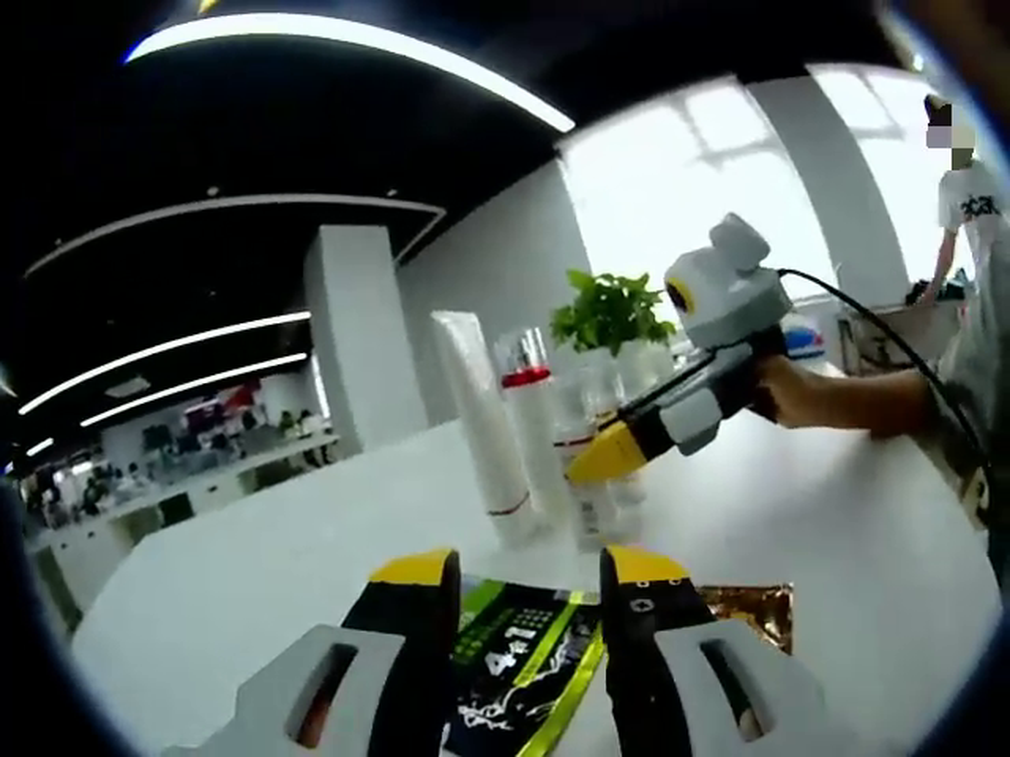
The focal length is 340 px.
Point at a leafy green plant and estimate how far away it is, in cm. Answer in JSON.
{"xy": [611, 314], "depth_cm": 90.2}
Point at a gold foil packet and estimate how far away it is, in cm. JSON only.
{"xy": [763, 607], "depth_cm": 10.6}
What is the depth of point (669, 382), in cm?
21.9
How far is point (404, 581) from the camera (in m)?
0.079
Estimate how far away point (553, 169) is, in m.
2.430
